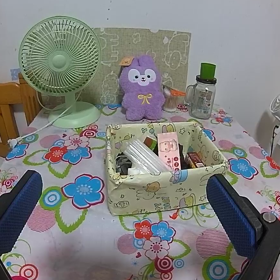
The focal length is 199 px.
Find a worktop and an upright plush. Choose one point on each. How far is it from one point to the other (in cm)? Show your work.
Worktop: pixel (95, 261), depth ~ 23.0 cm
Upright plush: pixel (142, 92), depth ~ 61.7 cm
Gap across the image ~ 30.1 cm
Depth gap = 61.7 - 23.0 = 38.7 cm
Distance = sqrt(gap across the image**2 + depth gap**2) = sqrt(30.1**2 + 38.7**2) = 49.0 cm
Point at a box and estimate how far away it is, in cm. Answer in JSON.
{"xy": [166, 191], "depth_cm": 28.3}
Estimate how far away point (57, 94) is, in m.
0.527
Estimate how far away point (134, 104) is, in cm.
61.7
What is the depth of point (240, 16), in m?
0.624
